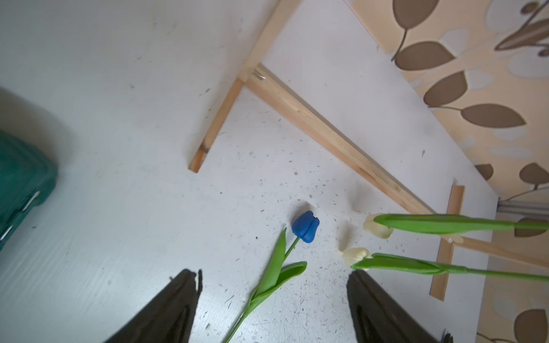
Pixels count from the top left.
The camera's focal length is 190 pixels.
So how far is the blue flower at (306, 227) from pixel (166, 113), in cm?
23.2 cm

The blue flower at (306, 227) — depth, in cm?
27.8 cm

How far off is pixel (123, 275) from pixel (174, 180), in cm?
10.9 cm

